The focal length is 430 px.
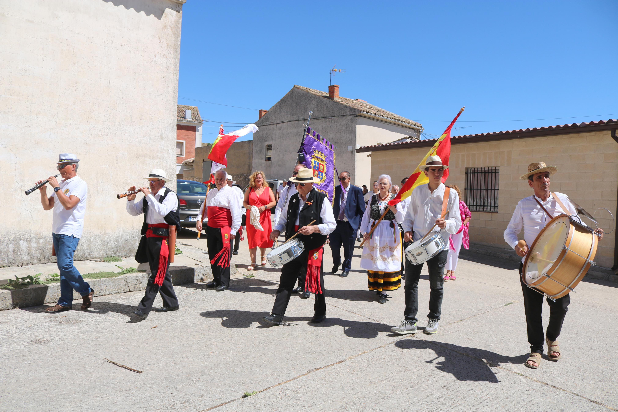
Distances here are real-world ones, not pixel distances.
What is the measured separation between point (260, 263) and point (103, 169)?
11.2 feet

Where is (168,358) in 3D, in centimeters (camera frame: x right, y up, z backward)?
(-123, -134, -380)

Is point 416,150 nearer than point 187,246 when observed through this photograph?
No

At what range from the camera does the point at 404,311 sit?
4840mm

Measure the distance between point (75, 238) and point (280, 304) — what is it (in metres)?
2.50

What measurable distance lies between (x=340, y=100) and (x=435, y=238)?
23.0 metres

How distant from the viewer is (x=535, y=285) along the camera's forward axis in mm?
3623

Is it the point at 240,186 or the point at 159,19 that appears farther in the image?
the point at 240,186

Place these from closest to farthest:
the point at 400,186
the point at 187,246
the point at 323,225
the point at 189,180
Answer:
the point at 323,225
the point at 187,246
the point at 400,186
the point at 189,180

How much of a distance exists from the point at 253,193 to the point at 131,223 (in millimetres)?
2319

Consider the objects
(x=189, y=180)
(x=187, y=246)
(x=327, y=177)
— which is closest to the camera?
(x=327, y=177)

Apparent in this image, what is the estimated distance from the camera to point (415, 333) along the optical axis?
15.1 ft

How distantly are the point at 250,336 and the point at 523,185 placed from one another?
1045cm

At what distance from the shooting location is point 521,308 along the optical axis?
5926mm

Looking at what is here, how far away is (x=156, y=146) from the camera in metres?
8.15

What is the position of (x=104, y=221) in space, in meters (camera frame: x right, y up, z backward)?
(-3.58, -0.27, -7.61)

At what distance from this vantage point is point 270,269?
8195 mm

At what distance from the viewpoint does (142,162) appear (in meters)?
7.96

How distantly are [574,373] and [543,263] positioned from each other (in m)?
1.01

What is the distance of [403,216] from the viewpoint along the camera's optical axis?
604cm

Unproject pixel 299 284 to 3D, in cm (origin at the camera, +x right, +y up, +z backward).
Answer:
(-15, -119, -655)

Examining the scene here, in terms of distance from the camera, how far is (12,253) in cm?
661

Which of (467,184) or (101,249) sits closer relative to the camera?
(101,249)
